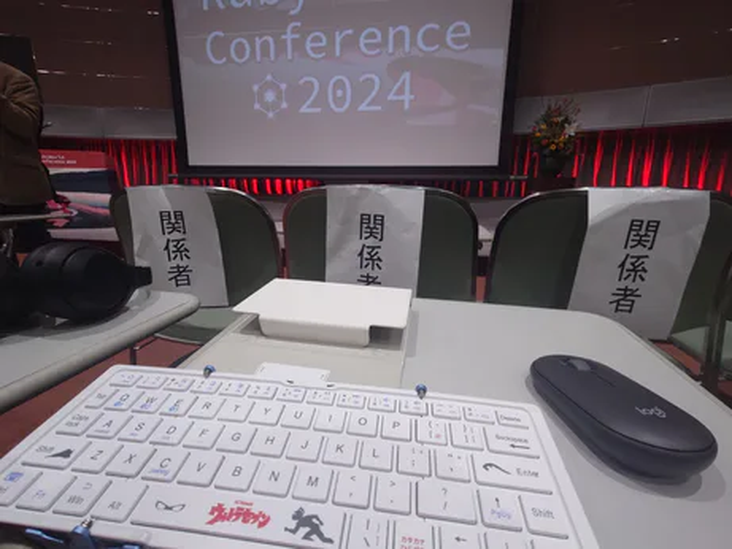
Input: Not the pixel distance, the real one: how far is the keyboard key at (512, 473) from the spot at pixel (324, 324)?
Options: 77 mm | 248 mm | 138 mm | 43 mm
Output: 138 mm
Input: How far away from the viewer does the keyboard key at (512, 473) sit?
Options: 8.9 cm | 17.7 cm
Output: 17.7 cm
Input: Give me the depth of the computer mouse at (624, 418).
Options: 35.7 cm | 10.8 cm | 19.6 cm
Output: 19.6 cm
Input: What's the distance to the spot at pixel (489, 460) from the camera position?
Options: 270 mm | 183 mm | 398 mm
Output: 183 mm
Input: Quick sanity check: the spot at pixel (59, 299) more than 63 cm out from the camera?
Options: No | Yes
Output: No
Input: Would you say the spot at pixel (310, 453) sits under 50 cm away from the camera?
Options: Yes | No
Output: Yes
